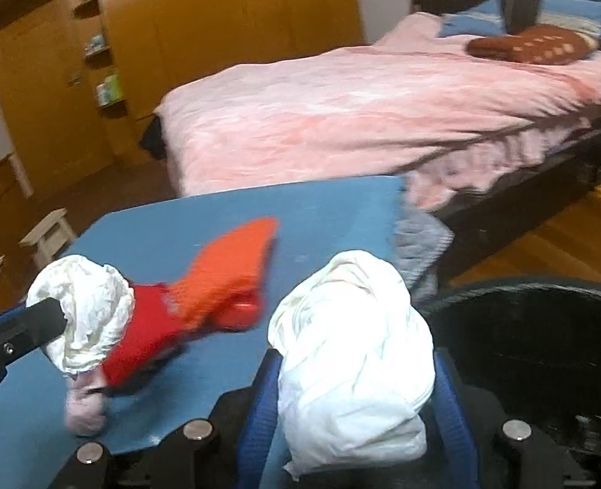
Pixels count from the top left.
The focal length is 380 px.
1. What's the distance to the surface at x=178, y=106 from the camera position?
1.45 m.
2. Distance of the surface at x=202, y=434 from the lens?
0.07 m.
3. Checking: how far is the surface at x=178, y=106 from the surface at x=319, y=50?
2.30 m.
